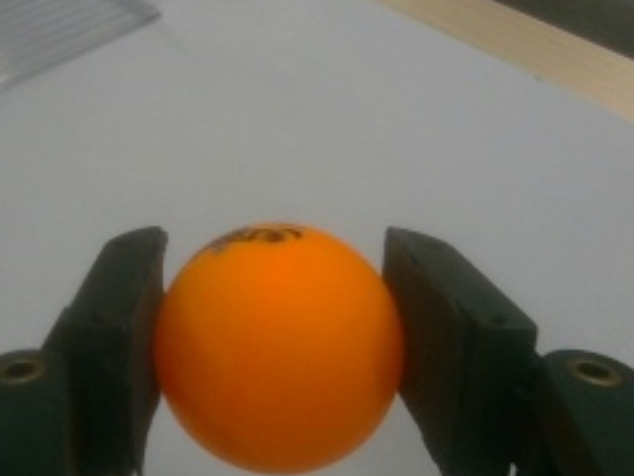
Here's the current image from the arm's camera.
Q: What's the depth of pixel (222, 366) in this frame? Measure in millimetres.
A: Approximately 72 millimetres.
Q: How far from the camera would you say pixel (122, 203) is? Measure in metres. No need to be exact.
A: The camera is 0.24 metres from pixel (122, 203).
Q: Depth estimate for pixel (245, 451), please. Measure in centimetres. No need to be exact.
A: Maybe 7 centimetres.
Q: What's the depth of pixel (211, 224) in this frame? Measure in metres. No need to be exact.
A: Looks like 0.24 metres.
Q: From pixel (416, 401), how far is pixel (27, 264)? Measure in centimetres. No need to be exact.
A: I'd say 18 centimetres.
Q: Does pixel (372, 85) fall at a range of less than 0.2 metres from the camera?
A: No
